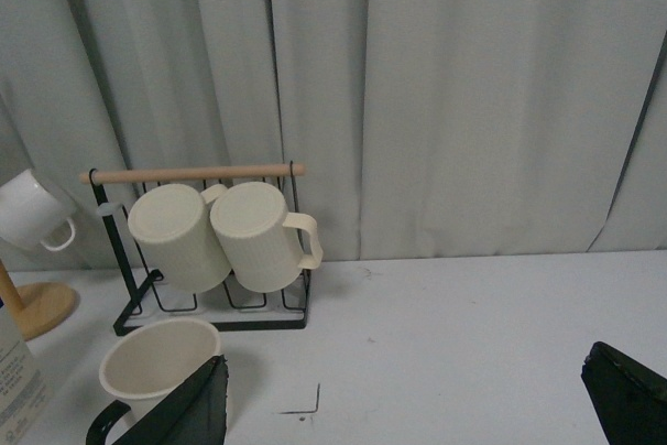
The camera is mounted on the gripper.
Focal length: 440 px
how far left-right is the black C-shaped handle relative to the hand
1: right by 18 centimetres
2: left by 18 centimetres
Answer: 2
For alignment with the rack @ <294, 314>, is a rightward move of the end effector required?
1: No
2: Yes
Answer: 1
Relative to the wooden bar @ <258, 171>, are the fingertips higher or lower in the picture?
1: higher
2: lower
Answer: 2
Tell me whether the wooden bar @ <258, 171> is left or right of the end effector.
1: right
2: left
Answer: 2
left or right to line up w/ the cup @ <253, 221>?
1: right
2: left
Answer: 2
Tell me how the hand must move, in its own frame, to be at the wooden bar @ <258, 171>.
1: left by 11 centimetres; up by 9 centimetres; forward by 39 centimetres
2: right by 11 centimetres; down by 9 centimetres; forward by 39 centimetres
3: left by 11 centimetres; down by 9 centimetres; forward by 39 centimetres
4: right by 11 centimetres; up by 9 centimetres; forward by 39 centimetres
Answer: 3
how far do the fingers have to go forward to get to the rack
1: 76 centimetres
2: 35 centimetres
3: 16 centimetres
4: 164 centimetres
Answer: 2
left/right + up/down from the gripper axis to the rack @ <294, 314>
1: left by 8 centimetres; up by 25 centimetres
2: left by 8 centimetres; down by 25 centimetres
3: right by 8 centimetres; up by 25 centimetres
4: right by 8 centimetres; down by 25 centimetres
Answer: 2
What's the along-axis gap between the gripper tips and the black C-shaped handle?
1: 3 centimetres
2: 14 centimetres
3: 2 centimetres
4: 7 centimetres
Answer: 2
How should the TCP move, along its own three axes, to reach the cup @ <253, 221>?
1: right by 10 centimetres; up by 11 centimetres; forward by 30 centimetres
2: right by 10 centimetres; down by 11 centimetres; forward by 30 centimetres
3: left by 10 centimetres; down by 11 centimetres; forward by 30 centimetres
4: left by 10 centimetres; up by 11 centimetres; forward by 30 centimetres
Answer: 3
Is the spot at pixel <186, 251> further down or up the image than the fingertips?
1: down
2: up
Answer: 2
